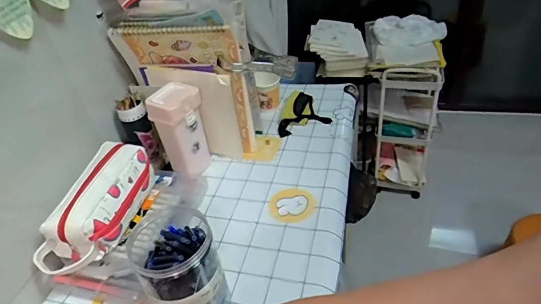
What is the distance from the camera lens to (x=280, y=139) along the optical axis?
84.1 cm

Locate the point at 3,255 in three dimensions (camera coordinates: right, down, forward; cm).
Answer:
(-36.0, 13.9, 52.3)

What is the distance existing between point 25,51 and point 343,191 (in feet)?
1.80

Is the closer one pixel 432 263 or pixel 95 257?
pixel 95 257

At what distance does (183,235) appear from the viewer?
0.49 m

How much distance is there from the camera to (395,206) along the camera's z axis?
1790 millimetres

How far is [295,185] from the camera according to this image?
731 millimetres

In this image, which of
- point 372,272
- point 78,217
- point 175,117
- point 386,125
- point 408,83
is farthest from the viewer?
point 372,272

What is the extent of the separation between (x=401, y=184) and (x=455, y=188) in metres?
0.26

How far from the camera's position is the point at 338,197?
0.70 meters

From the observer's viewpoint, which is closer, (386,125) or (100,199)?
(100,199)

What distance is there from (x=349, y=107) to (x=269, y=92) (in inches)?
7.74

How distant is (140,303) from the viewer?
54.9 cm

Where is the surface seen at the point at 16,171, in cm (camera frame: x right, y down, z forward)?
(-34.4, 2.6, 52.5)

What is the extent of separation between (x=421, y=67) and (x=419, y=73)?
0.072 feet

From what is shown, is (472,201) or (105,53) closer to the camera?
(105,53)

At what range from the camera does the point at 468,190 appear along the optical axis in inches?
68.80

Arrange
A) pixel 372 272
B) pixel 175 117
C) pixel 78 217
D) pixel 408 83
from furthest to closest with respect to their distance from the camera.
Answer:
pixel 372 272 → pixel 408 83 → pixel 175 117 → pixel 78 217

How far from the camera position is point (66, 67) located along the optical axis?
605 millimetres

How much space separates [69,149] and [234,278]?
12.99 inches

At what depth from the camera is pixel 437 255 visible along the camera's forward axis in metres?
1.90

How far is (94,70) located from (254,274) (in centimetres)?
43.3

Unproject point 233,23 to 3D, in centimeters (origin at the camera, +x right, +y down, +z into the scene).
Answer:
(-6.4, -22.5, 67.7)
